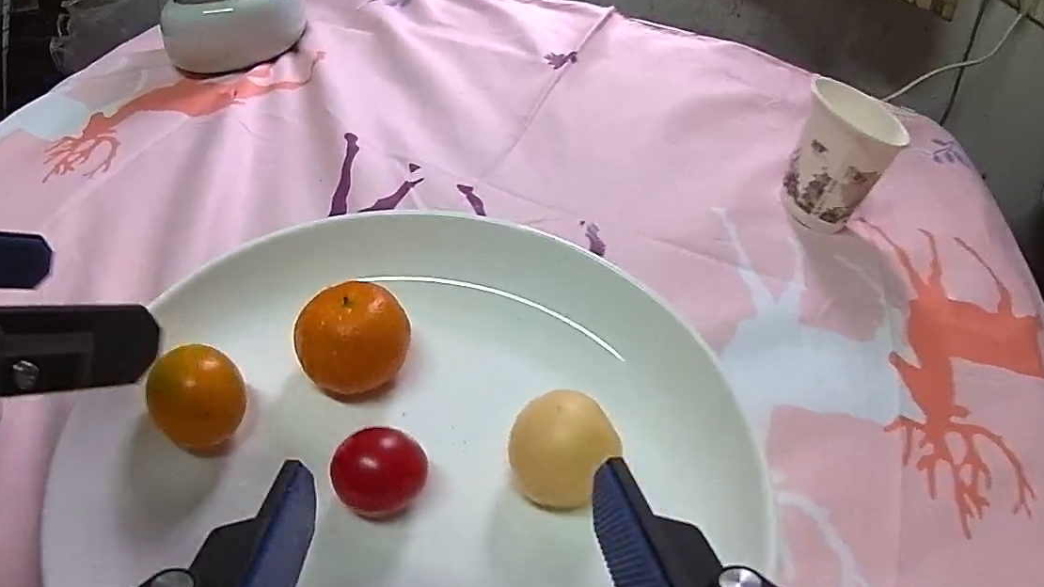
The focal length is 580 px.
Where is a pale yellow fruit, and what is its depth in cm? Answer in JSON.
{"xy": [561, 450], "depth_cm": 18.3}
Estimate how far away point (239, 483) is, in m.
0.20
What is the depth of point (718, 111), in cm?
40.9
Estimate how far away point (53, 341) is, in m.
0.10
